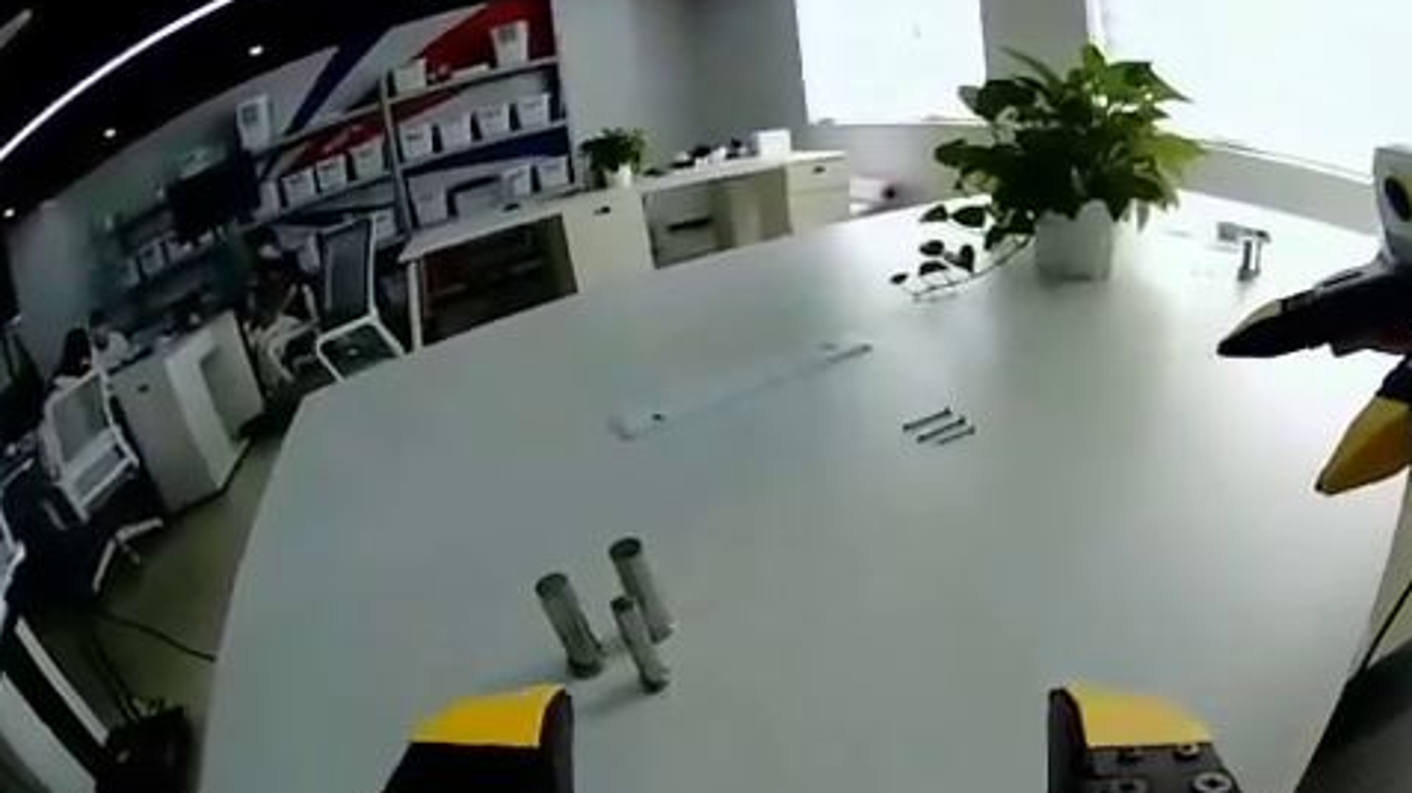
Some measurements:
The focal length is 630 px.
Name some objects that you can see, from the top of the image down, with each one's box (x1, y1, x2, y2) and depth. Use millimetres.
white storage box: [491, 24, 530, 68]; 4150 mm
green potted plant: [894, 44, 1202, 287]; 765 mm
white storage box: [474, 104, 512, 139]; 4314 mm
white storage box: [438, 115, 474, 151]; 4177 mm
white storage box: [400, 121, 432, 160]; 4021 mm
green potted plant: [580, 127, 645, 186]; 3140 mm
white storage box: [533, 157, 571, 192]; 4732 mm
white office chair: [314, 216, 406, 379]; 1839 mm
metal cylinder: [610, 536, 675, 642]; 325 mm
metal cylinder: [536, 571, 604, 678]; 304 mm
metal cylinder: [613, 595, 672, 692]; 292 mm

